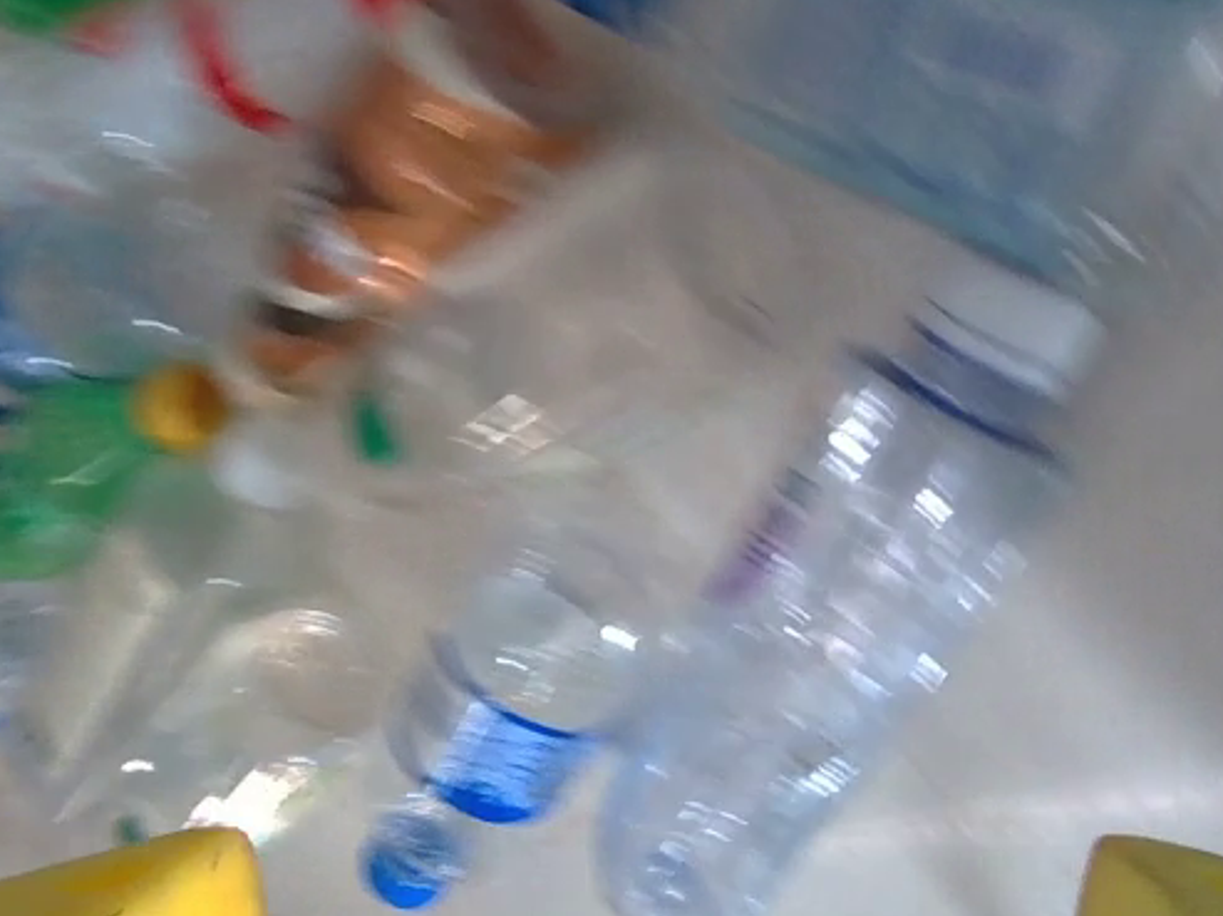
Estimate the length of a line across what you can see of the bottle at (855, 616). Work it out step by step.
Actual span: about 6.3 cm
Endpoints: (743, 548), (947, 671)
Span in pixels = sqrt((947 - 743)^2 + (671 - 548)^2) = 238 px
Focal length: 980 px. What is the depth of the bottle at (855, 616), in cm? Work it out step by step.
Depth = focal length * actual span / span in pixels = 980 * 6.3 / 238 = 25.9 cm
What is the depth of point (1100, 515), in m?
0.23
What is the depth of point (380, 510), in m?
0.34
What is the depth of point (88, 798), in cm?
39.3
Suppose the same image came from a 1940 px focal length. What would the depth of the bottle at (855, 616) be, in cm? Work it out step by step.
Depth = focal length * actual span / span in pixels = 1940 * 6.3 / 238 = 51.4 cm
